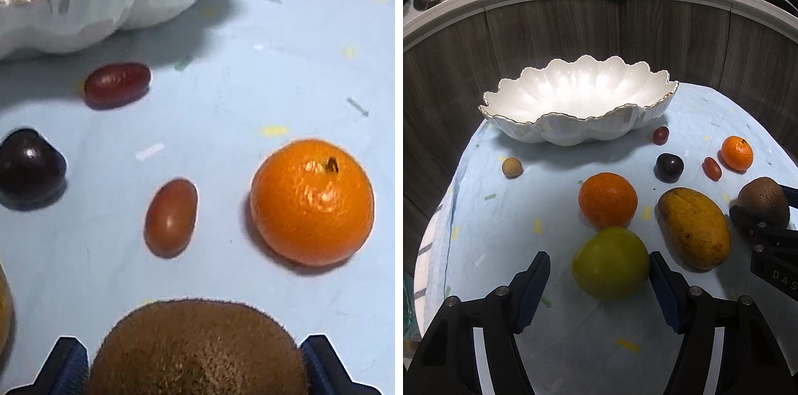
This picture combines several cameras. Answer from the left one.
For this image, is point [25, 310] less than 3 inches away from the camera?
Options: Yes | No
No
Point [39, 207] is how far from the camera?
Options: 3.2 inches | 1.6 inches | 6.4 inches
6.4 inches
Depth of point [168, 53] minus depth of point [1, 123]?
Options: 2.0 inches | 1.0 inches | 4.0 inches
2.0 inches
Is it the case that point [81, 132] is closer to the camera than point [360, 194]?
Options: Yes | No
No
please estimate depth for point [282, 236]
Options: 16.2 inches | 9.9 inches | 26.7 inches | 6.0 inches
6.0 inches
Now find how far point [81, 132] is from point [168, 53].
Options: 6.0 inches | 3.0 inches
3.0 inches
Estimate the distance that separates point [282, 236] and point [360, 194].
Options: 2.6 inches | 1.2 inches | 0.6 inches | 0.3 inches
1.2 inches
